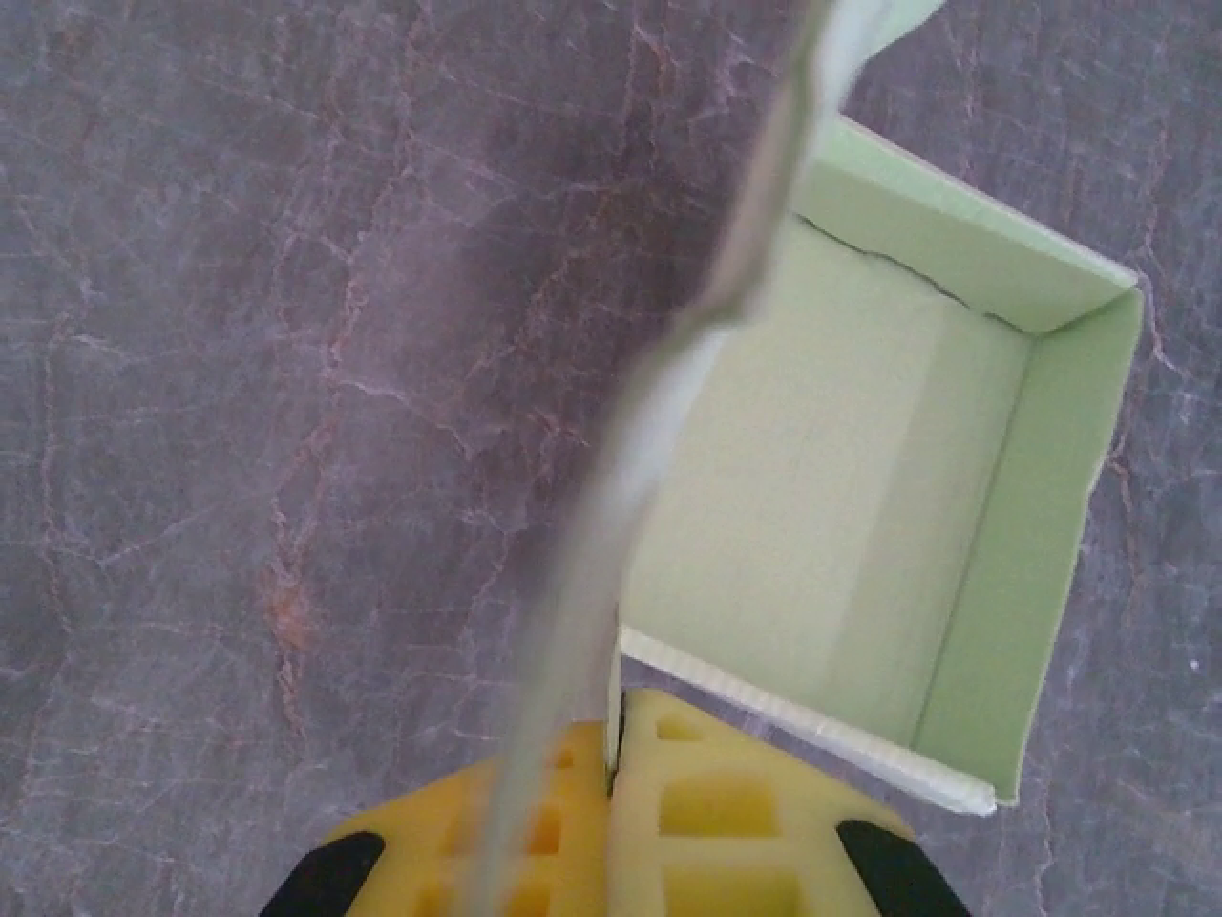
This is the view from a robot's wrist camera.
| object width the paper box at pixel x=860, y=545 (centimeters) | 10.5 |
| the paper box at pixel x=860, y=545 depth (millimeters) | 220 |
